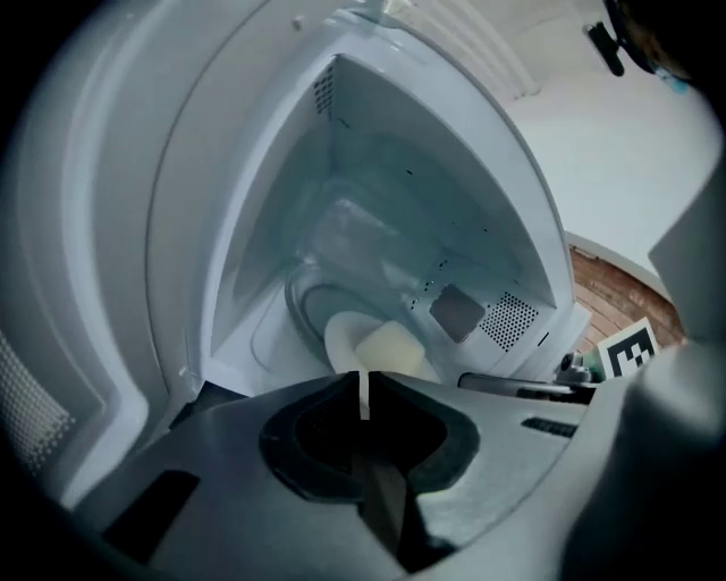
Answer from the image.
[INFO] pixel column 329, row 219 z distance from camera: 31 cm
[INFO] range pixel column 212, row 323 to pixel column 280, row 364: 6 cm
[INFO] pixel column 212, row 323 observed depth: 8 cm
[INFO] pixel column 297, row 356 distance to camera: 14 cm
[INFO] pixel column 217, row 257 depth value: 6 cm
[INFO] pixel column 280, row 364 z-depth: 12 cm
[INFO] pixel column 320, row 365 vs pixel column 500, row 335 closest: Pixel column 320, row 365
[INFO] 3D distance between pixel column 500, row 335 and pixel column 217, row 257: 29 cm
